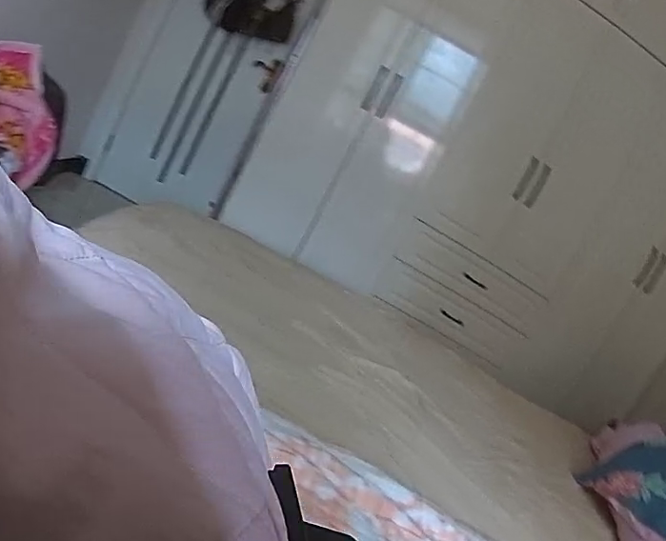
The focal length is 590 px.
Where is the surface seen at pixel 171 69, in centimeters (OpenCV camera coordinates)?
(-87.0, -116.4, 311.1)

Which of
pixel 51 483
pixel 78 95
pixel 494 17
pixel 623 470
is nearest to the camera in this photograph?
pixel 51 483

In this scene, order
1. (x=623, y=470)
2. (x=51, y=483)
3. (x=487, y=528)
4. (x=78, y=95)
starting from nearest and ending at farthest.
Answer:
(x=51, y=483) → (x=487, y=528) → (x=623, y=470) → (x=78, y=95)

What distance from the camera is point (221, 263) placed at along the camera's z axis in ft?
4.563

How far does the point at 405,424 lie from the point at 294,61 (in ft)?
6.374

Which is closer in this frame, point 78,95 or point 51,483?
point 51,483

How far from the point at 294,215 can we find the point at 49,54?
1375 millimetres

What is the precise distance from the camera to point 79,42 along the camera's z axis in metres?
2.555

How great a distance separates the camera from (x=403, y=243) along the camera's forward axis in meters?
2.741

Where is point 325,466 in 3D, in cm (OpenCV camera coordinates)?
(-0.6, 26.9, 78.1)

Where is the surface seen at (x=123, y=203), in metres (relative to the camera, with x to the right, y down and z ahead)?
(-1.176, -0.402, 3.181)

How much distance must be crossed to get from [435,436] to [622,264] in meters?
2.035

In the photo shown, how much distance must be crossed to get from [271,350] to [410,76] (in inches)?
73.52

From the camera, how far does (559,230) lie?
269.4cm

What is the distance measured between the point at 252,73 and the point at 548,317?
1971mm

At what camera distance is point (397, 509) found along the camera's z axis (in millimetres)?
778

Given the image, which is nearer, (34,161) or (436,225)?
(34,161)

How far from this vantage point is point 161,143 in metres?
3.205

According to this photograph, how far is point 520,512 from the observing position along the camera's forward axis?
40.98 inches

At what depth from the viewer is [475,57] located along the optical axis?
252.7cm

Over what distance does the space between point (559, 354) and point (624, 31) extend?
1.641 m

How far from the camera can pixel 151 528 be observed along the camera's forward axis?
2.23 inches

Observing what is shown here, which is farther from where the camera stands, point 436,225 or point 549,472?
point 436,225
